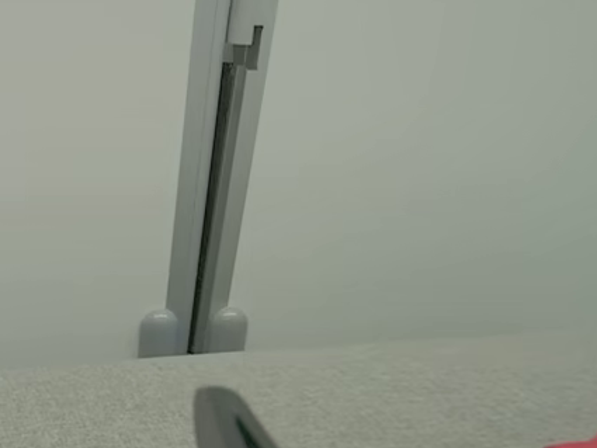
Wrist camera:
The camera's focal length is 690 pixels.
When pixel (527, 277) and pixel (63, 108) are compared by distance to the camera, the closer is pixel (63, 108).
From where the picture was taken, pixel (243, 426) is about 9.6 cm away.
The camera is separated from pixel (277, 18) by 65.5 cm.
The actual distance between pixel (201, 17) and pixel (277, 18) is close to 6.7 cm.
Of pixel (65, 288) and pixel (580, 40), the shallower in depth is pixel (65, 288).
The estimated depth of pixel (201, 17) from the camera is 62.7 cm.
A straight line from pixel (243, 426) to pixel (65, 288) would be 59.0 cm long.
